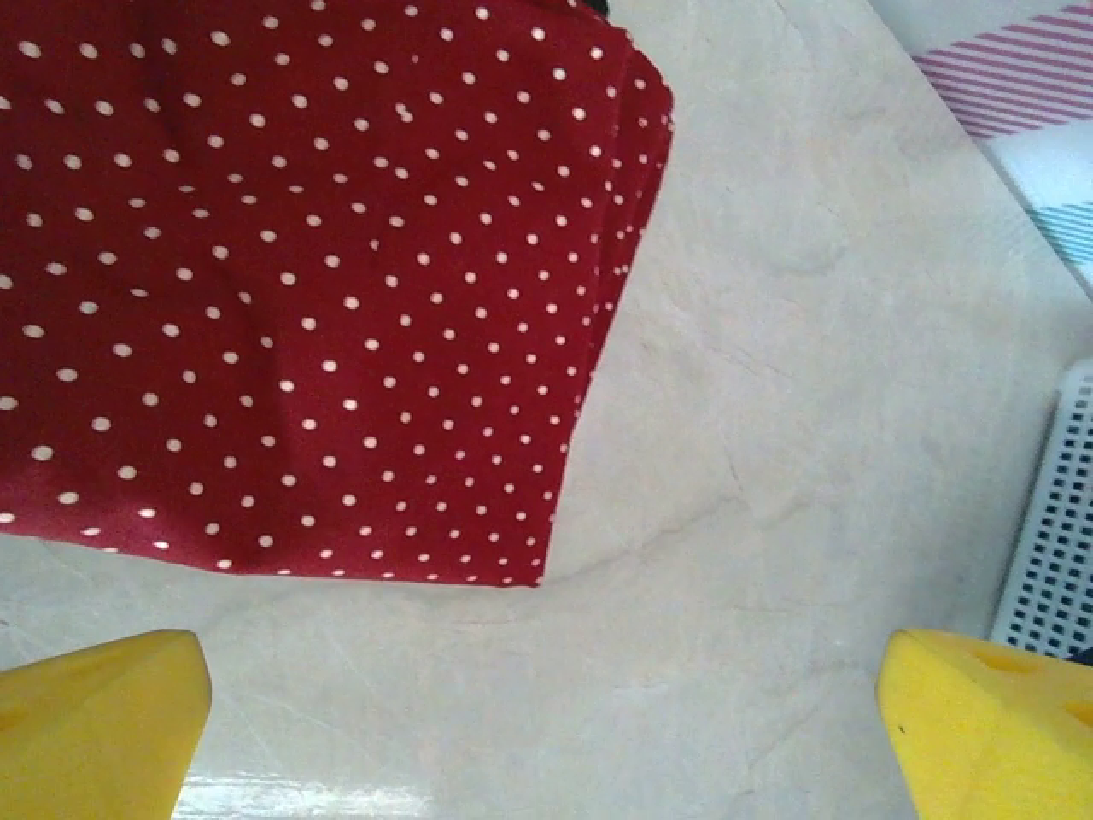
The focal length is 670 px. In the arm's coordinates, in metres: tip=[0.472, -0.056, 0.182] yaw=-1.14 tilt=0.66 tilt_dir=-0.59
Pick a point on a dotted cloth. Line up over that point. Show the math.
Dotted cloth: pixel (320, 240)
Going straight down, the gripper lands at: (318, 501)
Gap right in the picture ~ 0.002 m
Gap up in the picture ~ 0.069 m
Picture right, in the arm's axes = (cos(yaw), sin(yaw)) = (cos(-1.14), sin(-1.14)) = (0.418, -0.909)
Picture up, in the arm's axes = (-sin(yaw), cos(yaw)) = (0.909, 0.418)
Move = gap right * picture right + gap up * picture up = 0.002 * (0.418, -0.909) + 0.069 * (0.909, 0.418) = (0.064, 0.027) m
Goal = tip + move = (0.472, -0.056) + (0.064, 0.027) = (0.536, -0.029) m
Distance to move = sqrt(0.064**2 + 0.027**2) = 0.069 m
Lined up to begin with (within 0.02 m)? 0.069 >= 0.02, so no
